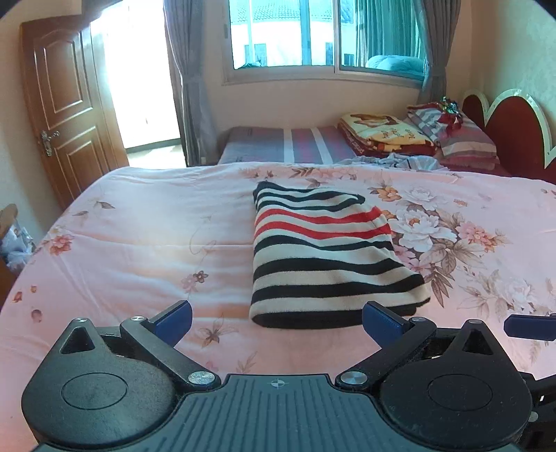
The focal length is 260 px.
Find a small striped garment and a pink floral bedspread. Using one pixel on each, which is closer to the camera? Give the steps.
Small striped garment: at (327, 257), depth ~ 33.0 cm
Pink floral bedspread: at (139, 226), depth ~ 46.4 cm
Compare the depths: 33.0 < 46.4
Closer to the camera: small striped garment
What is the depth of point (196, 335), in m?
0.302
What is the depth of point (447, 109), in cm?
135.6
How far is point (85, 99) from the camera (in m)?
1.460
